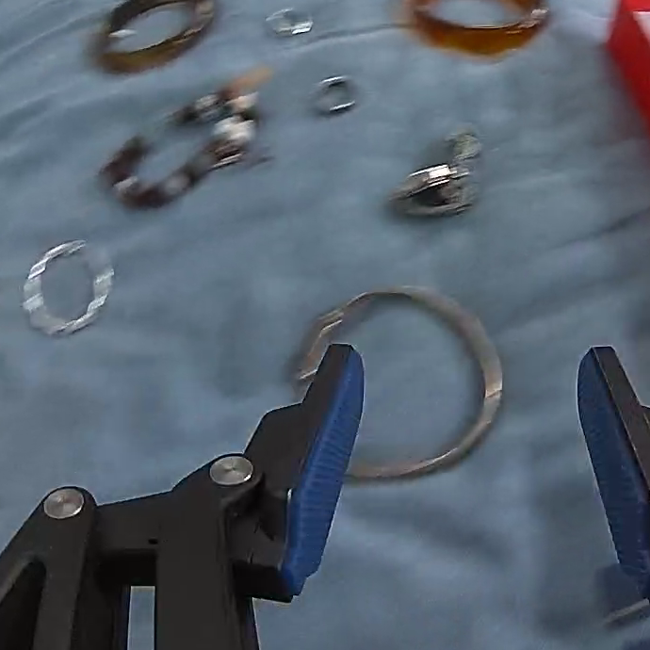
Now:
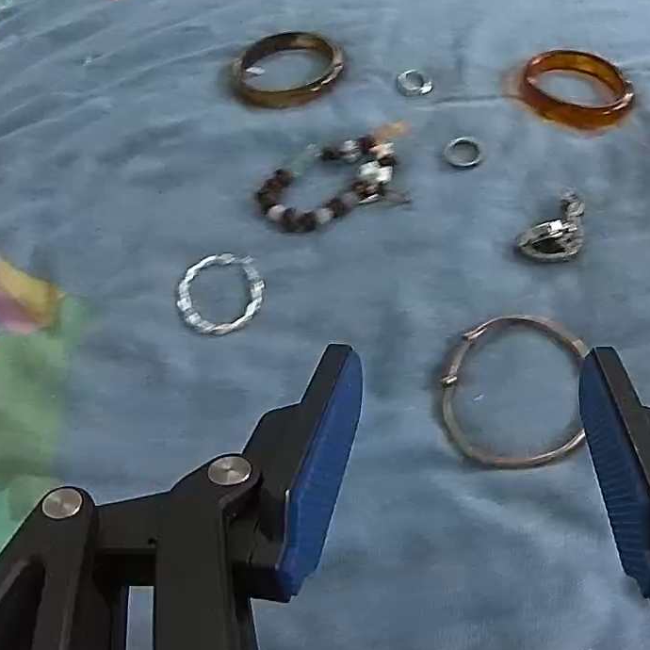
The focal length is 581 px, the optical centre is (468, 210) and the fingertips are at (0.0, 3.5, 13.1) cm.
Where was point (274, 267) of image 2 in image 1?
[123, 251]
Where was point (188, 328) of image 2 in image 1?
[34, 330]
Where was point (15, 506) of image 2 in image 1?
out of view
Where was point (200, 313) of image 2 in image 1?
[47, 312]
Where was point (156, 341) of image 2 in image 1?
[6, 347]
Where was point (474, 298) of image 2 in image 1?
[338, 269]
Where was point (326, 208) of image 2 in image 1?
[178, 177]
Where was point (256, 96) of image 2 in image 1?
[119, 60]
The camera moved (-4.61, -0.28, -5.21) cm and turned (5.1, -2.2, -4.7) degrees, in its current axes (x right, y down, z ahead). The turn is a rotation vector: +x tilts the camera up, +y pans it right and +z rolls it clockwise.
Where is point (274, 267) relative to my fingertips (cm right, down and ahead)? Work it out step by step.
Same point in image 1: (123, 251)
Lens distortion: too large to triangulate
Depth by eye ≈ 26.9 cm
Right of the camera ≈ -9.4 cm
Down from the camera ≈ 2.7 cm
From the fingertips = (right, down, depth) - fingertips = (-9.4, 2.7, 26.9) - (0.0, 3.5, 13.1) = (-9.4, -0.8, 13.8) cm
Between the fingers? no
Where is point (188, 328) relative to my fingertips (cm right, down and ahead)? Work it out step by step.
Same point in image 1: (34, 330)
Lens distortion: too large to triangulate
Depth by eye ≈ 24.2 cm
Right of the camera ≈ -12.9 cm
Down from the camera ≈ 5.4 cm
From the fingertips = (right, down, depth) - fingertips = (-12.9, 5.4, 24.2) - (0.0, 3.5, 13.1) = (-12.9, 1.9, 11.1) cm
Between the fingers? no
